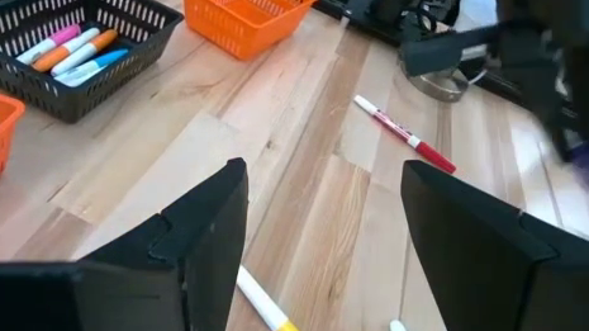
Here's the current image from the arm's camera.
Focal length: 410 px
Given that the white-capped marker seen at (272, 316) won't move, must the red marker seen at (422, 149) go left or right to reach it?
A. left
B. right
A
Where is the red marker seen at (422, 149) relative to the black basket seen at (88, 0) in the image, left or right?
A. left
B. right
B
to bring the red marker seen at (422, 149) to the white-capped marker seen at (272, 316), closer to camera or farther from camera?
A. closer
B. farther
A
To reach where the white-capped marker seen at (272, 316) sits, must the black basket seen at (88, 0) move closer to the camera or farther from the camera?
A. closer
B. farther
A
